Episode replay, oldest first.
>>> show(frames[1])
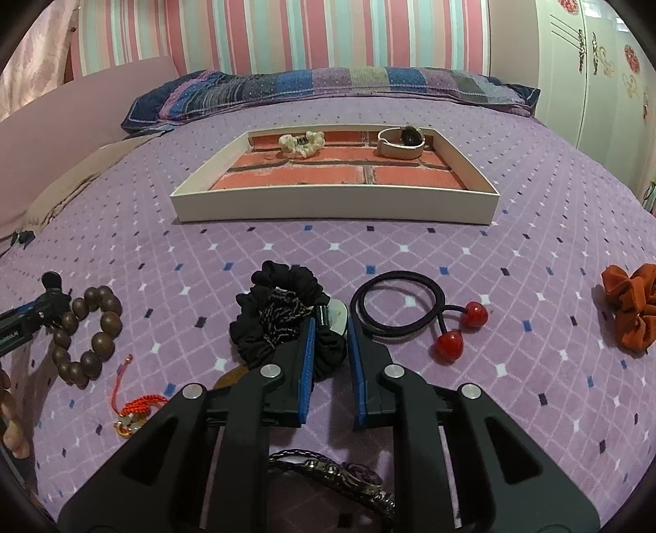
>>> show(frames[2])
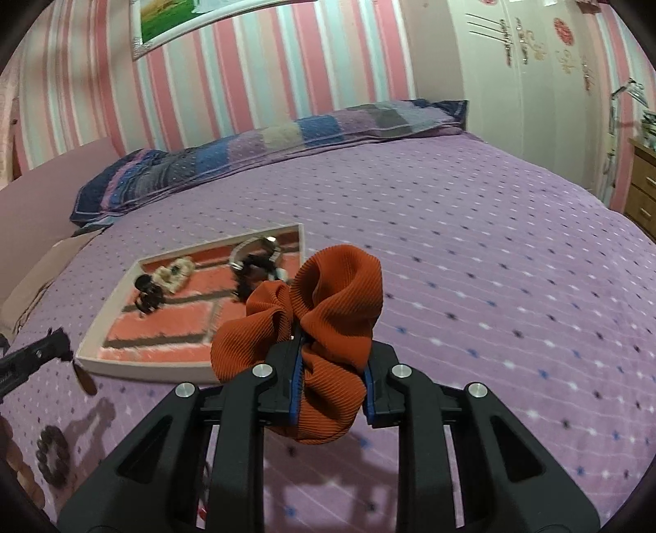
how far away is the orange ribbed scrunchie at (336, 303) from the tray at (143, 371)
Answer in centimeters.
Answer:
approx 24.3 cm
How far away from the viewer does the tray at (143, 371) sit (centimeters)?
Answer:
Depth: 19.3 cm.
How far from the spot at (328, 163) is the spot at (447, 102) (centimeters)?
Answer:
Looks like 82.7 cm.
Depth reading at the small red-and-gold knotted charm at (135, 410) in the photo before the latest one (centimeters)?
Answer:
9.3 cm from the camera.
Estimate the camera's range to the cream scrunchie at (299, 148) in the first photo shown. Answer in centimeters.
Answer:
Somewhere near 34.8 cm.
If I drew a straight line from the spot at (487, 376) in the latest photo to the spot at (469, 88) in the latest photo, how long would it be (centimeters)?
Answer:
Looks like 129.0 cm.
